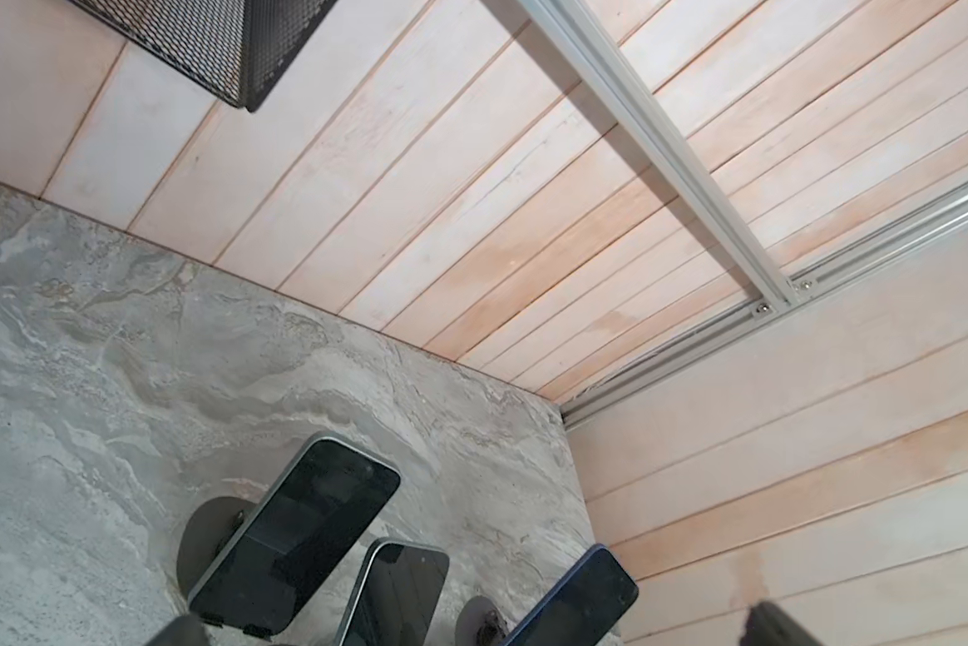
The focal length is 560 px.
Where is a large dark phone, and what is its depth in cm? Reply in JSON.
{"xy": [282, 554], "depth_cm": 36.2}
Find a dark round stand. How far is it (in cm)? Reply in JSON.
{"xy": [481, 627], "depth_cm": 57.6}
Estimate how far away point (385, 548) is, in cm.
35.8
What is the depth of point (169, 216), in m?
0.498
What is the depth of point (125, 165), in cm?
45.3
